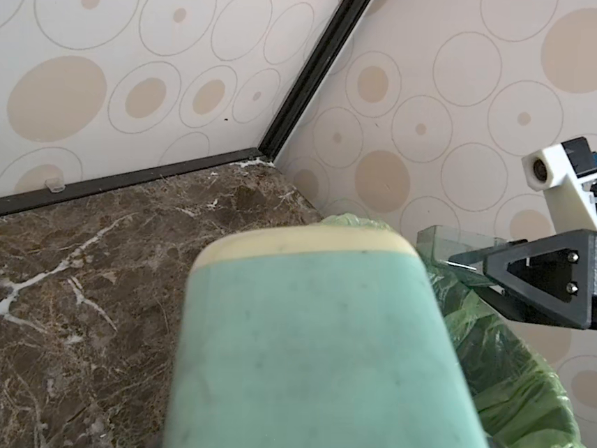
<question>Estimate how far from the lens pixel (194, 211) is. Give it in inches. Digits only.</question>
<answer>25.8</answer>
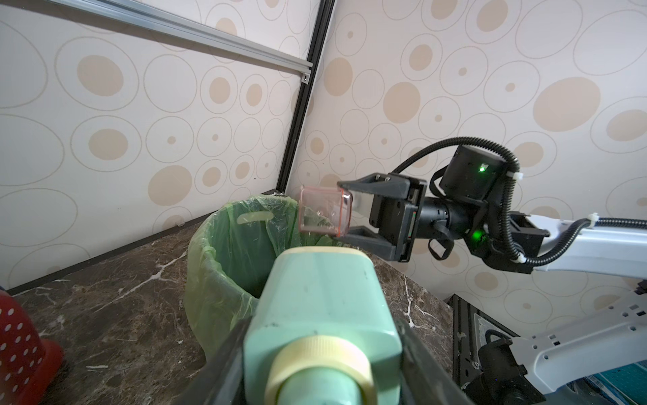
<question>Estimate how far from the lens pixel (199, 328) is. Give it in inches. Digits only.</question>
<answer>9.5</answer>
